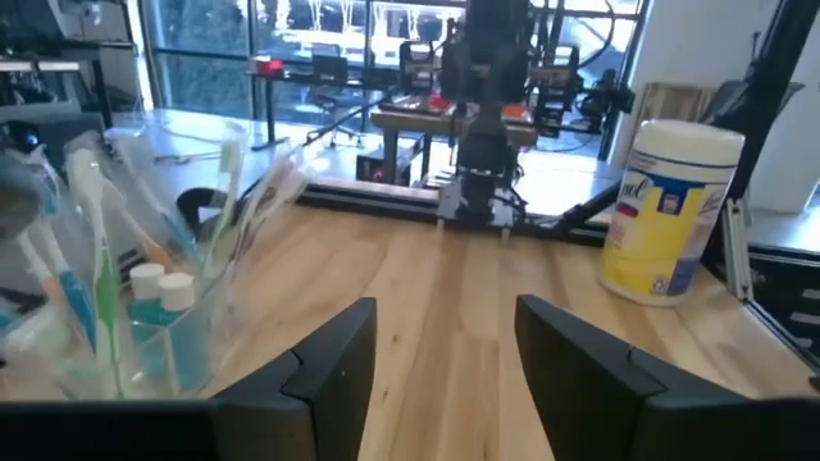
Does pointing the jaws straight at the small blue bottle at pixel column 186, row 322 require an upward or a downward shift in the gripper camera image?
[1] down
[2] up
1
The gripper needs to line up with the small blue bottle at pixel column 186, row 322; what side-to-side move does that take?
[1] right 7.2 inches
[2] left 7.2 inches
2
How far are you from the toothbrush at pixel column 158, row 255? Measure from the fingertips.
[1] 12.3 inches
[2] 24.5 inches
1
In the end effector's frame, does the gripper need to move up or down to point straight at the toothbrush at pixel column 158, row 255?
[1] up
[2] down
2
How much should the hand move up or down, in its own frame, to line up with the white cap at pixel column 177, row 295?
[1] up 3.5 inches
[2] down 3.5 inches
2
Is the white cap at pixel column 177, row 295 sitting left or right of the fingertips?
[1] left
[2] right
1
